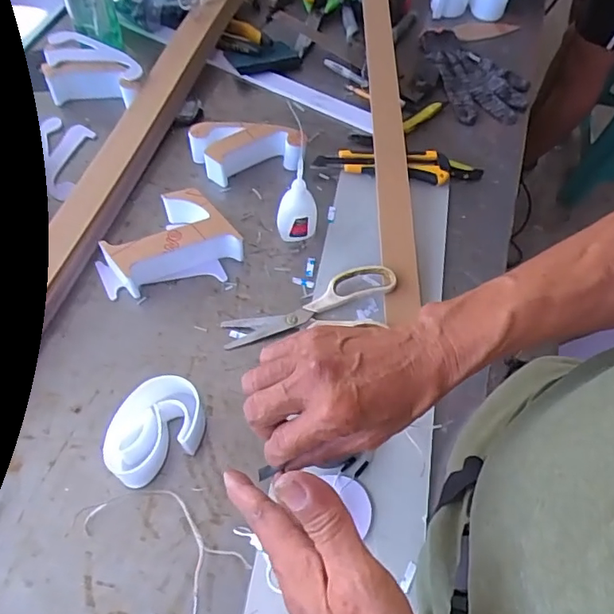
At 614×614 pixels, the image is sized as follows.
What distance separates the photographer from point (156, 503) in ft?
1.46

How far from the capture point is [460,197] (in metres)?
0.65

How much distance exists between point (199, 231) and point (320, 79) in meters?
0.34

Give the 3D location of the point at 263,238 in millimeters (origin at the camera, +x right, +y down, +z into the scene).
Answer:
(-50, -79, 595)

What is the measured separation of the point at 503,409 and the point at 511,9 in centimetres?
81.4

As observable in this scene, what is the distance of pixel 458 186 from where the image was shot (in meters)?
0.66

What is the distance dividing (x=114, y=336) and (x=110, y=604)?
239mm

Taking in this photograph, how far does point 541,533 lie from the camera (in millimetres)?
259

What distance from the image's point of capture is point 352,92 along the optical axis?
2.369 ft

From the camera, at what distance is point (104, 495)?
446 millimetres

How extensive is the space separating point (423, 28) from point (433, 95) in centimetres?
14.2

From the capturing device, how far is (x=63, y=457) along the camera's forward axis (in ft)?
1.51

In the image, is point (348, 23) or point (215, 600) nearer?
point (215, 600)

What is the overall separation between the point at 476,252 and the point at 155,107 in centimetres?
43.7

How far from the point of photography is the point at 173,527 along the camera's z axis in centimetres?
43.8

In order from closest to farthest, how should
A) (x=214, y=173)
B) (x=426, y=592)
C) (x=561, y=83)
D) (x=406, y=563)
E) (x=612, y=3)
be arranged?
(x=426, y=592), (x=406, y=563), (x=214, y=173), (x=612, y=3), (x=561, y=83)

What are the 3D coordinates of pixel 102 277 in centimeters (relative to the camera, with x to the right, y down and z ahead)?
(-21.9, -3.1, 55.2)

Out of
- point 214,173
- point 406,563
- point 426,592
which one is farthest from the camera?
point 214,173

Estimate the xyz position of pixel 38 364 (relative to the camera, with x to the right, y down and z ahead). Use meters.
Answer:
(-0.261, 0.056, 0.502)

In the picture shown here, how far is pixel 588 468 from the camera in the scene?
0.26m

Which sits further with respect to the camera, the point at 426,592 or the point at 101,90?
the point at 101,90

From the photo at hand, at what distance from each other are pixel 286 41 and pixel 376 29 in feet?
0.45
